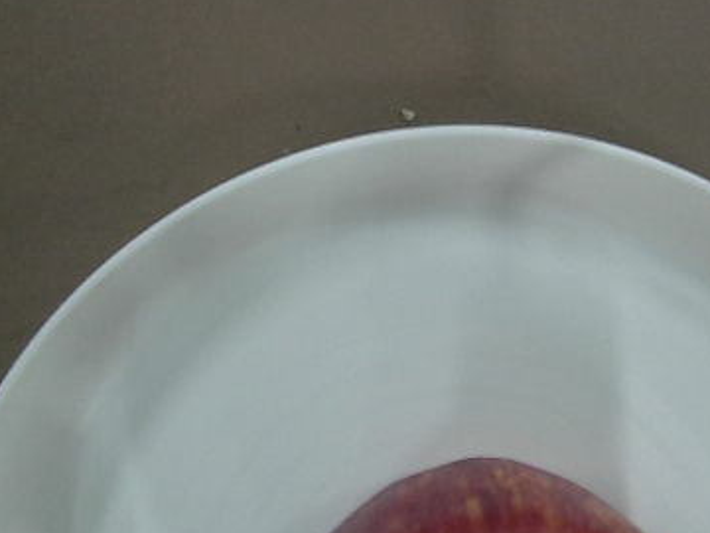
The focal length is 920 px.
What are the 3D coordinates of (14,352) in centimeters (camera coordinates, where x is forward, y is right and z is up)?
(18.0, -6.4, -1.6)

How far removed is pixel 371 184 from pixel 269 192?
0.018 metres

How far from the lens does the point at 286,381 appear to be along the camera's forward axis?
6.77 inches

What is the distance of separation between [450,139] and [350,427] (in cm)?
5.6

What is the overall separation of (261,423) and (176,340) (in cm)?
2.2

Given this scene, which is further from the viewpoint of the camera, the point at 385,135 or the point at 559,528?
the point at 385,135

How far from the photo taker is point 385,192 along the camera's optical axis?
16.5 cm

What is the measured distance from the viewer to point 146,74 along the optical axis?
17.7 centimetres

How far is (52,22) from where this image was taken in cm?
17.7

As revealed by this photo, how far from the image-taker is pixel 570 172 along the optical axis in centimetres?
16.0

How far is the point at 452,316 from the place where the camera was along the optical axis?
170 millimetres

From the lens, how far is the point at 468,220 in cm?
16.8

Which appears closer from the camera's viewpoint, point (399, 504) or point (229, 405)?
point (399, 504)

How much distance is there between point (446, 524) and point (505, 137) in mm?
67

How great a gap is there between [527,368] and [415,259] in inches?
1.15

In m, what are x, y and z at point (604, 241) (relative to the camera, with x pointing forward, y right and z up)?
(0.166, 0.046, 0.004)

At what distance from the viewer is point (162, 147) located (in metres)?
0.177

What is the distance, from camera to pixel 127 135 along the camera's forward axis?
0.582ft

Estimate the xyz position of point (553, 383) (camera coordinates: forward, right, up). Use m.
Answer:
(0.170, 0.037, -0.022)

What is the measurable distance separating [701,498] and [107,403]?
0.362ft

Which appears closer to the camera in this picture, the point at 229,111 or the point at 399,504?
the point at 399,504
